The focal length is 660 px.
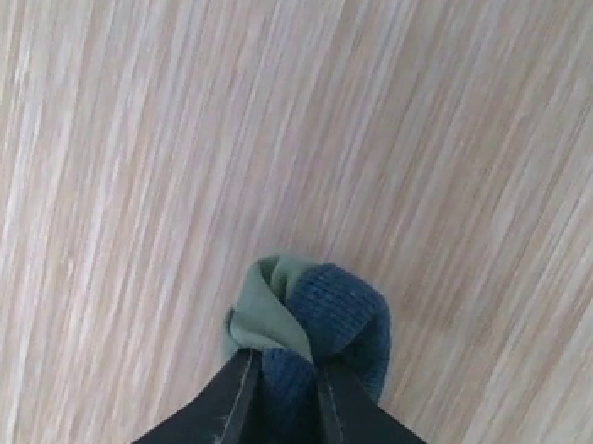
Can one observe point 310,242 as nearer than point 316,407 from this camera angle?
No

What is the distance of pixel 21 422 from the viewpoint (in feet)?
0.717

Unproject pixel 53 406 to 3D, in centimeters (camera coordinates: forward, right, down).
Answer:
(21.2, -8.0, 6.0)

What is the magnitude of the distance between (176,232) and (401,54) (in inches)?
3.00

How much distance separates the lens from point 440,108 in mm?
153

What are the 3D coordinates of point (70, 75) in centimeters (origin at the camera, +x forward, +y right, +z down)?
(19.2, -6.4, -4.1)

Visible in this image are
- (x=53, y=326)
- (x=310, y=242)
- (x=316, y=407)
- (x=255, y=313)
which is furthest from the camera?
(x=53, y=326)

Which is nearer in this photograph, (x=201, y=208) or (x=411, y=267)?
(x=411, y=267)

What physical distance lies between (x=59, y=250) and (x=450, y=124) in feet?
0.398

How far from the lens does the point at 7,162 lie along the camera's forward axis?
20.5cm

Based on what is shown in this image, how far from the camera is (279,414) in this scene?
5.05 inches

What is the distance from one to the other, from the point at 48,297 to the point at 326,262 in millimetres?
95

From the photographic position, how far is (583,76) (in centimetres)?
14.1

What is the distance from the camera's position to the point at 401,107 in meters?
0.156

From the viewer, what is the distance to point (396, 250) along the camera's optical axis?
0.528 ft

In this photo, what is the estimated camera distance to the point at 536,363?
151 mm

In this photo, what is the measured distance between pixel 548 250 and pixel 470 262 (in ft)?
0.057

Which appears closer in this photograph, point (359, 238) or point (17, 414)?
point (359, 238)

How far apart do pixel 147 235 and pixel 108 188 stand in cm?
1.8

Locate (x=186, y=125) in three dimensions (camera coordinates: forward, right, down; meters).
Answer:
(0.179, -0.029, -0.025)

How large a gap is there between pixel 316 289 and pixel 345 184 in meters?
0.031

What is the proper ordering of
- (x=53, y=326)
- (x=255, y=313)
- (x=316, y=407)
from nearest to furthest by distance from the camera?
(x=316, y=407)
(x=255, y=313)
(x=53, y=326)

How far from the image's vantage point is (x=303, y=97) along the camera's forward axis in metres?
0.165
